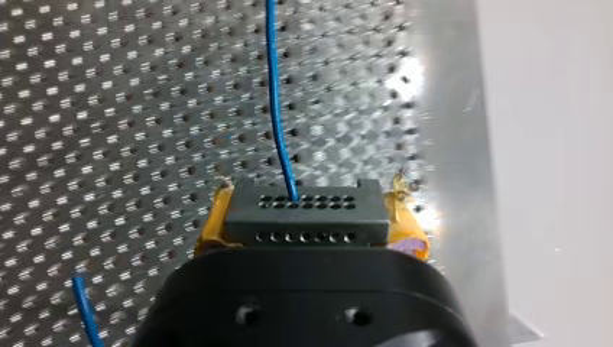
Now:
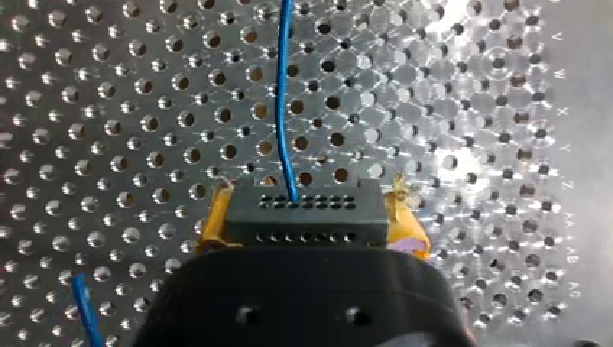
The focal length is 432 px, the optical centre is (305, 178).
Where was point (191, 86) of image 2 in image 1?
[167, 176]
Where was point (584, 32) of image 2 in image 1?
[445, 138]
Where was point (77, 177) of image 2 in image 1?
[77, 245]
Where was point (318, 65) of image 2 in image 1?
[260, 162]
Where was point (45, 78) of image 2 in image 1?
[57, 172]
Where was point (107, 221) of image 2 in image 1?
[99, 279]
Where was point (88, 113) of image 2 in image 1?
[89, 197]
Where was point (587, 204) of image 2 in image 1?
[455, 259]
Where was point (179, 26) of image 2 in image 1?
[159, 135]
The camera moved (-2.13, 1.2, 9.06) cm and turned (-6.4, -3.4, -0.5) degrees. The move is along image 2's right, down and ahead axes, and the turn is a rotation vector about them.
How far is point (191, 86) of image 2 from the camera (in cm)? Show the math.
Same point in image 1: (167, 176)
Lens distortion: small
Without the rotation = (167, 176) rotated by (6.4, 3.4, 0.5) degrees = (194, 127)
Shift in y = 127 - 86 = 41 px
Pixels from centre = 127 - 178 = -51 px
Depth = (focal length · move down - pixels from centre · move ahead) / shift = (432 · 1.2 - (-51) · 9.06) / 41 = (518.4 - (-462.06)) / 41 = 980.46 / 41 = 23.9 cm
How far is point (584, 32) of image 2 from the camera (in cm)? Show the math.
Same point in image 1: (445, 138)
Lens distortion: small
Without the rotation = (445, 138) rotated by (6.4, 3.4, 0.5) degrees = (477, 89)
Shift in x = 477 - 584 = -107 px
Pixels from centre = 477 - 305 = 172 px
Depth = (focal length · move right - pixels from centre · move ahead) / shift = (432 · (-2.13) - 172 · 9.06) / (-107) = (-920.16 - 1558.32) / (-107) = -2478.48 / (-107) = 23.2 cm
